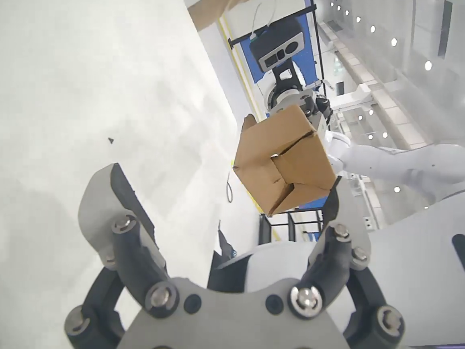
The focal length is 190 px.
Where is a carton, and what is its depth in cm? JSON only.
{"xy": [282, 164], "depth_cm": 19.9}
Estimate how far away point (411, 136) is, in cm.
434.9
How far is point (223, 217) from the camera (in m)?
1.74
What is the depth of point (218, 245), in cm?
90.3
